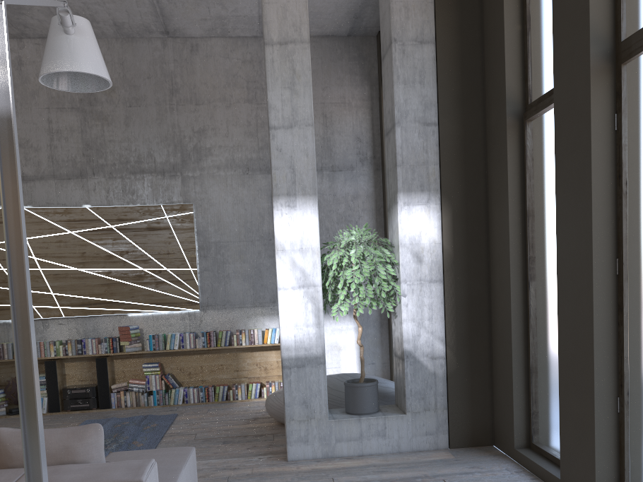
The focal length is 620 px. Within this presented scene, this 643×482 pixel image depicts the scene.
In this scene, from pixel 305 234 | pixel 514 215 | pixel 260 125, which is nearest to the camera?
pixel 514 215

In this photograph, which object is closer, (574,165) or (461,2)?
(574,165)

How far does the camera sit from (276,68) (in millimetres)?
5801

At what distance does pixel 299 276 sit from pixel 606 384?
109 inches

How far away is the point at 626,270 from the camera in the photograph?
394cm

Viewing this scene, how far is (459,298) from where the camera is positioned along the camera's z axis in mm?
5808

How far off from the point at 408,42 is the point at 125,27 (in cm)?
454

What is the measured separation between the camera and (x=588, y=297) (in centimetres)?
403

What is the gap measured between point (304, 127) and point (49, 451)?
3621 millimetres

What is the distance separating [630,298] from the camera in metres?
3.90

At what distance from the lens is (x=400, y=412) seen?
581 cm

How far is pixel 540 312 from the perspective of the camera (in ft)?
17.1

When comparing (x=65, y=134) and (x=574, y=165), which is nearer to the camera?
(x=574, y=165)

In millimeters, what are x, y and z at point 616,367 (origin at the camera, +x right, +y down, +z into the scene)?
(1939, 821, 3959)

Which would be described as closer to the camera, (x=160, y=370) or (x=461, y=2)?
(x=461, y=2)

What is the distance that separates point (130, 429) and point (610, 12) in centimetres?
621

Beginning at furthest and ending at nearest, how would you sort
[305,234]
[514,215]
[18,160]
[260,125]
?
[260,125]
[305,234]
[514,215]
[18,160]

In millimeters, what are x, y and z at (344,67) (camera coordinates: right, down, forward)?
(334, -2457, 9349)

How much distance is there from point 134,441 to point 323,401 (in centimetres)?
237

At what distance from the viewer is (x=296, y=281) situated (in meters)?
5.69

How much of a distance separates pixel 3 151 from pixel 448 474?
4.12 m

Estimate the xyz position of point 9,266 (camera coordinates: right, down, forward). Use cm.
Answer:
(-110, 9, 222)

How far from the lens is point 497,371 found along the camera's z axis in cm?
566
